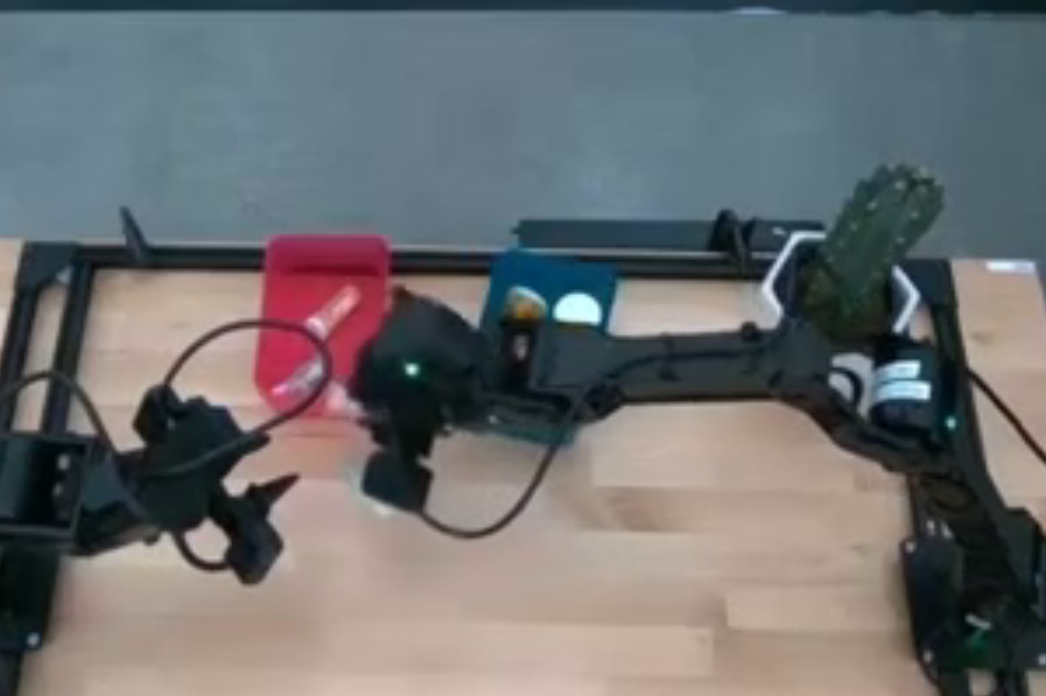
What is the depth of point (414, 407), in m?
0.92
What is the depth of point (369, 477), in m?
0.94
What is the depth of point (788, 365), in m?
0.73
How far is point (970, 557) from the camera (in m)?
0.90
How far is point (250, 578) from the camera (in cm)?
88.7
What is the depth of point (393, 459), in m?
0.94
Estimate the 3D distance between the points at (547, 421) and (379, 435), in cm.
19.6
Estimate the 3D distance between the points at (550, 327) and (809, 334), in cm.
19.3
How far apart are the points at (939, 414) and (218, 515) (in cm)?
54.2
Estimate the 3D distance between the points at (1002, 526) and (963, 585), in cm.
7.3
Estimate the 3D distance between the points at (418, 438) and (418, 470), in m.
0.03
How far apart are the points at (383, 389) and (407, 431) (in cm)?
7.0
